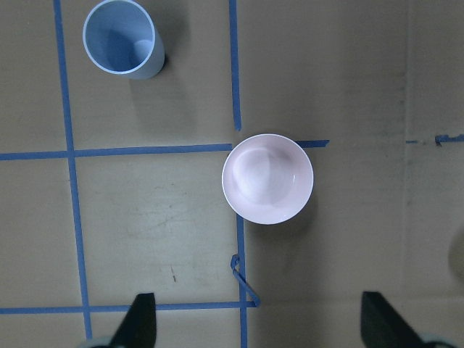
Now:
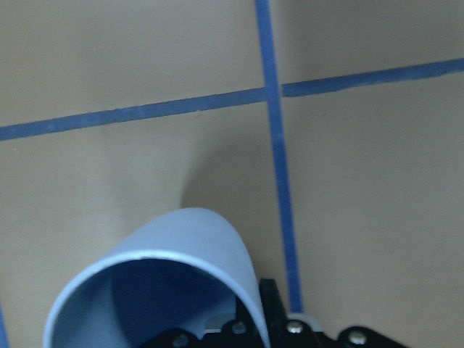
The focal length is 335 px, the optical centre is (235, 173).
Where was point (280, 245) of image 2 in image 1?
[227, 56]
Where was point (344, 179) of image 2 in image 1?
[266, 21]
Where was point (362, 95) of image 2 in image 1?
out of view
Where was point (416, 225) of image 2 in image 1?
[303, 53]
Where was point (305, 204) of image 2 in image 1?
[244, 33]
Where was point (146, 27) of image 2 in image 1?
out of view
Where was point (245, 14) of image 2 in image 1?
out of view
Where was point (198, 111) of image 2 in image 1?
out of view
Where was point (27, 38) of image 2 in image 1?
out of view
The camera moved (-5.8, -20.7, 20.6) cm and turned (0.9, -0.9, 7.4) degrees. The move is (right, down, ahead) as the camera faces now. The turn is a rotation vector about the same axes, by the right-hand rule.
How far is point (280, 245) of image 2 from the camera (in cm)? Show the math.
Match in image 1: (227, 56)
Lens distortion: small
Without the rotation = (227, 56) rotated by (-0.9, 0.9, -7.4) degrees = (218, 64)
Shift in y = 64 - 245 = -181 px
Pixels from centre = 64 - 173 = -109 px
Depth = (focal length * move down - pixels from centre * move ahead) / shift = (335 * (-20.7) - (-109) * 20.6) / (-181) = (-6934.5 - (-2245.4)) / (-181) = -4689.1 / (-181) = 25.9 cm
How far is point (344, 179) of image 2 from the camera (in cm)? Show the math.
Match in image 1: (266, 21)
Lens distortion: small
Without the rotation = (266, 21) rotated by (-0.9, 0.9, -7.4) degrees = (252, 24)
Shift in y = 24 - 179 = -155 px
Pixels from centre = 24 - 173 = -149 px
Depth = (focal length * move down - pixels from centre * move ahead) / shift = (335 * (-20.7) - (-149) * 20.6) / (-155) = (-6934.5 - (-3069.4)) / (-155) = -3865.1 / (-155) = 24.9 cm
